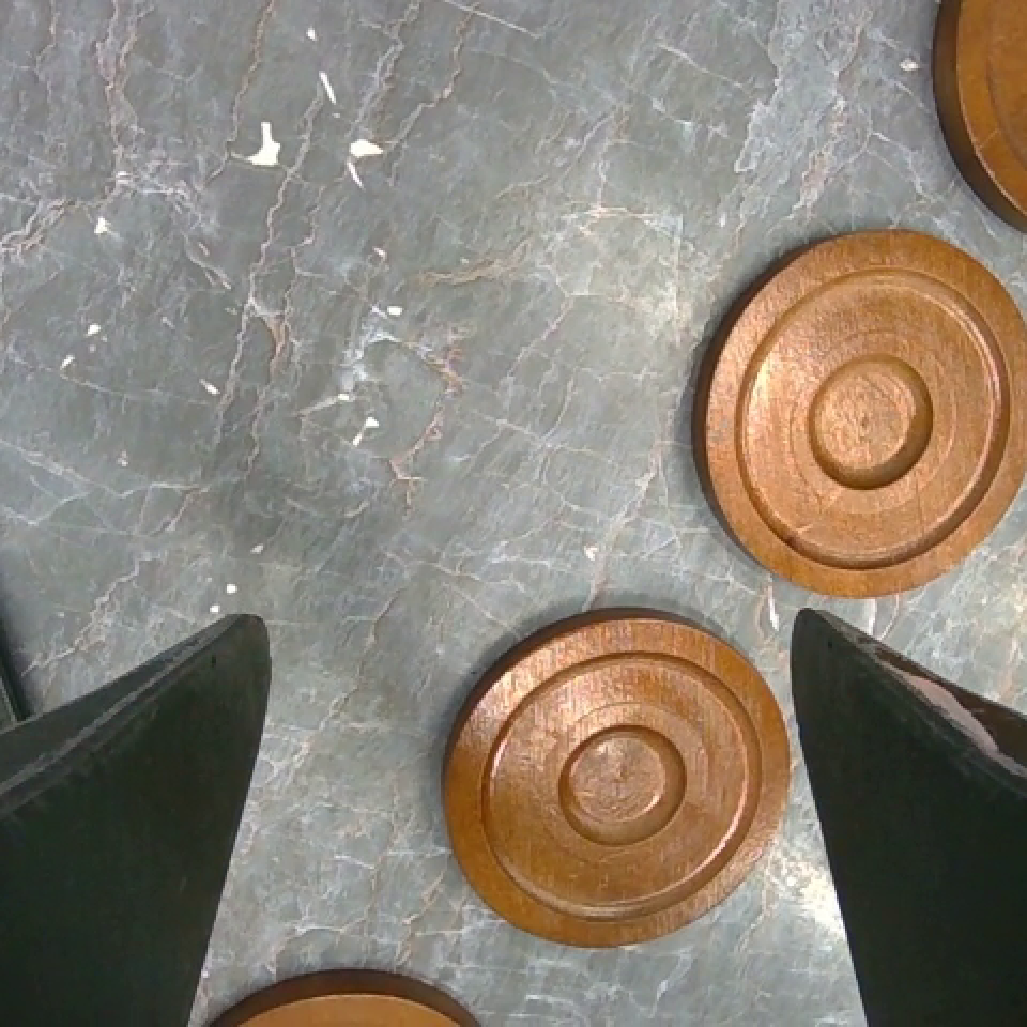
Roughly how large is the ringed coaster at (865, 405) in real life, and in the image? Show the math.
Real size ≈ 10.8 cm
Edge pixels: (768, 567), (972, 261)
Size in the image = √((972 - 768)² + (567 - 261)²) = 368 px
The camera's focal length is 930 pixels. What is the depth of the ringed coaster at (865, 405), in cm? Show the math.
Depth = focal length × real size / size in the image = 930 × 10.8 / 368 = 27.3 cm
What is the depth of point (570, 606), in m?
0.280
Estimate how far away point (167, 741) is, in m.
0.108
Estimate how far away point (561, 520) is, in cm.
27.4
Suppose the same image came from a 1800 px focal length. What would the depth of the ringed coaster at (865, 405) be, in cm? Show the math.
Depth = focal length × real size / size in the image = 1800 × 10.8 / 368 = 52.8 cm
